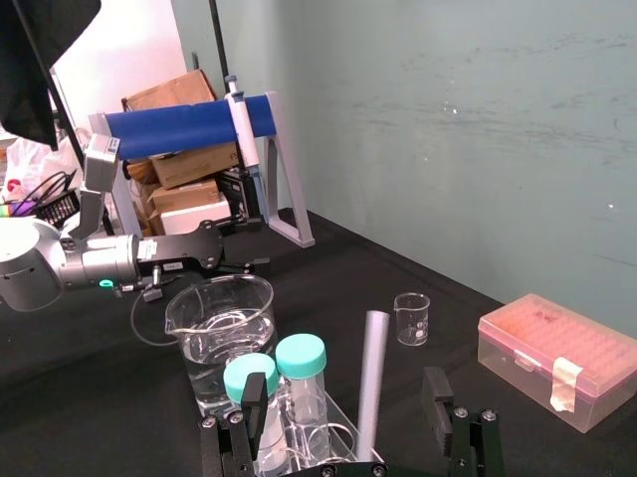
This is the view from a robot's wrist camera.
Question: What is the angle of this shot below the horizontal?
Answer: 23 deg.

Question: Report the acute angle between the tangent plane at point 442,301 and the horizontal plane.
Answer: 0 deg.

